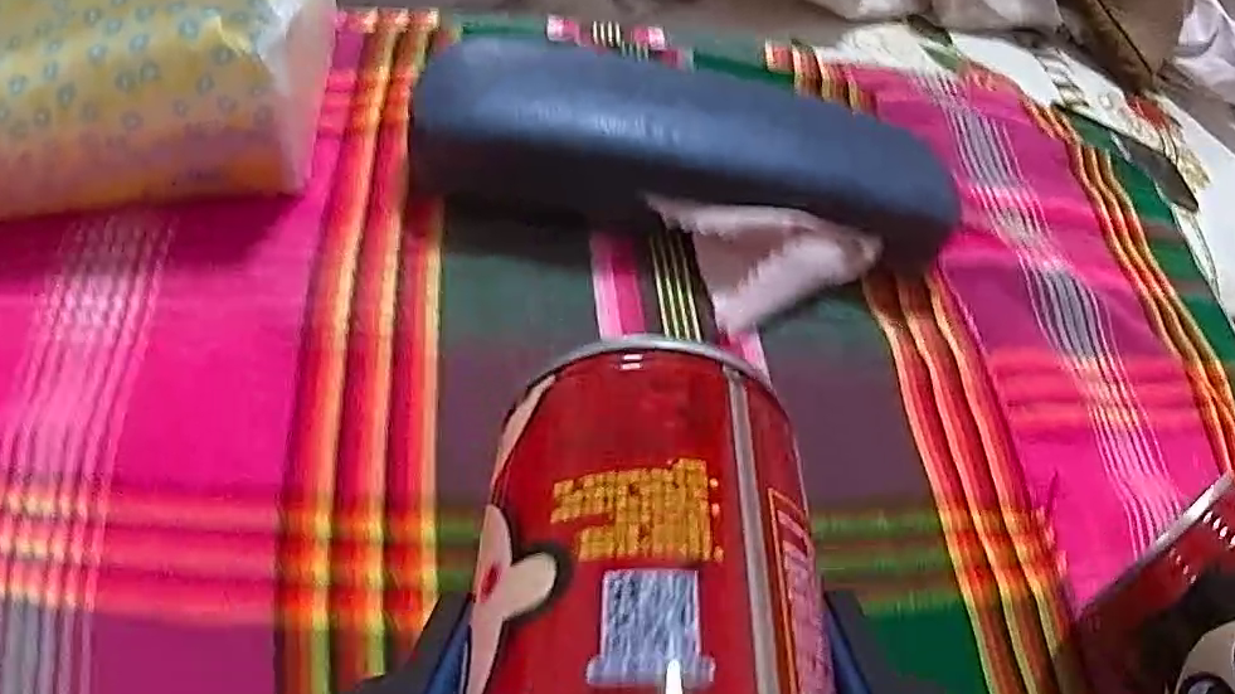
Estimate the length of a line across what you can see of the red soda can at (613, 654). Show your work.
Actual span ≈ 4.6 cm
Endpoints: (468, 654), (828, 654)
Span in the image = 828 − 468 = 360 px
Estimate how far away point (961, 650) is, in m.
0.151
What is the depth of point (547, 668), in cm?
8.6
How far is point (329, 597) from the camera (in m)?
0.129
